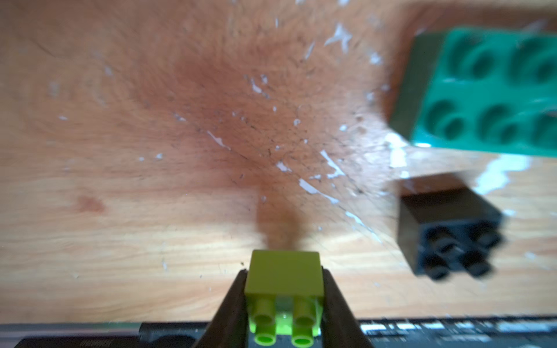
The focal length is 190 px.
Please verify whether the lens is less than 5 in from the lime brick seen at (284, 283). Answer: yes
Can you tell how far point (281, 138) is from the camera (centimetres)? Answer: 8.7 cm, roughly.
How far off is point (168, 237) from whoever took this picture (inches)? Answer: About 4.7 in.
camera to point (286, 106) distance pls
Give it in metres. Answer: 0.081 m or so.
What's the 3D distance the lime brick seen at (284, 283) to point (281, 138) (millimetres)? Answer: Approximately 57 mm.
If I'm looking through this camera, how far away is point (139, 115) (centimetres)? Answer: It's roughly 8.7 cm from the lens.
